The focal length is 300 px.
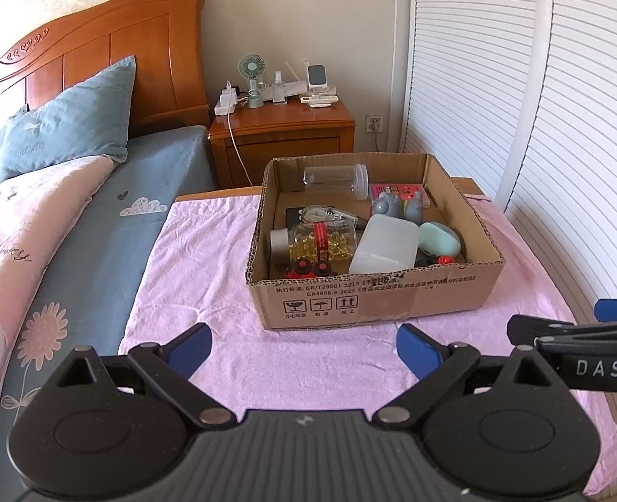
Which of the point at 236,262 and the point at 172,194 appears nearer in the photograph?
the point at 236,262

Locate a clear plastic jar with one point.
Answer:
[335,180]

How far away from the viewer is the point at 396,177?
0.461 m

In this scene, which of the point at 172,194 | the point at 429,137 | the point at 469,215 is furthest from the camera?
the point at 429,137

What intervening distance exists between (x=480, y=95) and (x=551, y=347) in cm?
86.7

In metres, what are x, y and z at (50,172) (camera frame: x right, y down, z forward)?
(-0.786, -0.245, 0.652)

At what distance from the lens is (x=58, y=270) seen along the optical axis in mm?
491

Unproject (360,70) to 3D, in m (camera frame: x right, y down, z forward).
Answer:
(0.229, -0.782, 1.138)

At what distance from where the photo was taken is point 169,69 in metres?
0.863

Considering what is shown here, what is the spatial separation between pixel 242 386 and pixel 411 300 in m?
0.183

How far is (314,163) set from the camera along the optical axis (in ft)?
1.449

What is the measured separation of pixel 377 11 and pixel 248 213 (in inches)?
44.41

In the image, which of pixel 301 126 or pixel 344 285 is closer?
pixel 344 285

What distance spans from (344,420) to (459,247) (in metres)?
0.326

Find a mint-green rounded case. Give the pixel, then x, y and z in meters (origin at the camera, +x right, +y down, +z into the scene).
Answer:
[440, 244], at (0.155, -0.008, 0.333)

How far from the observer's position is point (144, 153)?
0.856 metres

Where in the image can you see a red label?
(323, 239)

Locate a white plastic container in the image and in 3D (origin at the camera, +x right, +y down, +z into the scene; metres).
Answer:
(385, 248), at (0.080, -0.003, 0.307)

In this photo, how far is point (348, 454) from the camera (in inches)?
1.92

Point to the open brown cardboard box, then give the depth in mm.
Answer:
(373, 299), 276 mm

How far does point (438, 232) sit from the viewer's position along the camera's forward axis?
34.3 cm

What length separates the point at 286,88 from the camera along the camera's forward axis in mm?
1057
